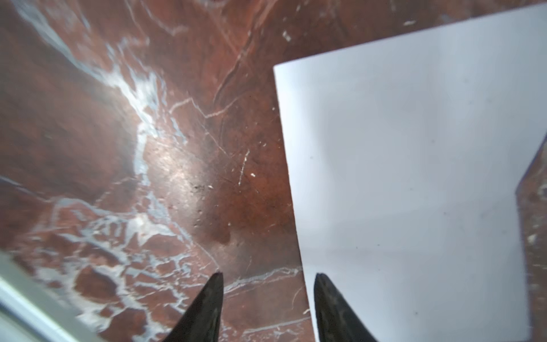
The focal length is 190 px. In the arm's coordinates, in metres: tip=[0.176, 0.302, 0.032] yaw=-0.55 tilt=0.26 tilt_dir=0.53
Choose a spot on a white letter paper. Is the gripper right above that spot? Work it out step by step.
White letter paper: at (414, 162)
Going straight down, the gripper lands at: (264, 251)
Gap right in the picture: about 0.089 m
Gap up in the picture: about 0.051 m
Picture right, in the arm's axes = (cos(yaw), sin(yaw)) = (cos(-0.55), sin(-0.55)) = (0.853, -0.523)
Picture up, in the arm's axes = (-sin(yaw), cos(yaw)) = (0.523, 0.853)
Move = gap right * picture right + gap up * picture up = 0.089 * (0.853, -0.523) + 0.051 * (0.523, 0.853) = (0.103, -0.003) m
Target = tip + move = (0.176, 0.302) + (0.103, -0.003) = (0.279, 0.299) m
Length of the move = sqrt(0.103^2 + (-0.003)^2) = 0.103 m
Lined up (within 0.02 m)? 0.103 >= 0.02, so no
